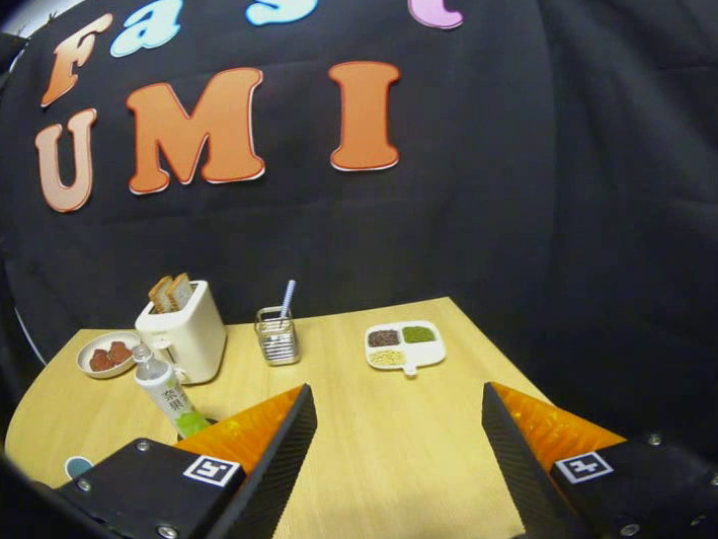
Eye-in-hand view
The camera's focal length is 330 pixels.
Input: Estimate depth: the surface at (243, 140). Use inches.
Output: 26.5
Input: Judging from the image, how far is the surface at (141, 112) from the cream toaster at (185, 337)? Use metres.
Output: 0.632
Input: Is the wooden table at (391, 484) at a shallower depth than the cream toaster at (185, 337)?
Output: yep
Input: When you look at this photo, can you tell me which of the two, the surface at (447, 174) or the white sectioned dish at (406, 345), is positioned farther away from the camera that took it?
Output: surface at (447, 174)
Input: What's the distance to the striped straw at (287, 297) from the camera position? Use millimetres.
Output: 690
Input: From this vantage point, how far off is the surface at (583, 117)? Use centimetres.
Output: 63.1
